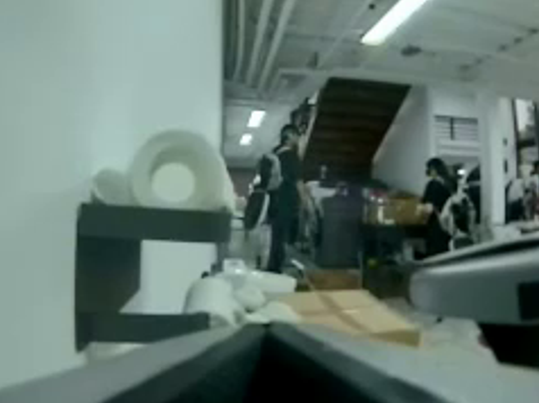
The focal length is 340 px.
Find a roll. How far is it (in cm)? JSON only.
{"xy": [189, 150], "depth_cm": 23.1}
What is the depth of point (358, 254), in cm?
349.8
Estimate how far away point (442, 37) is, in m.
3.028
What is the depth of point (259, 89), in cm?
366.4
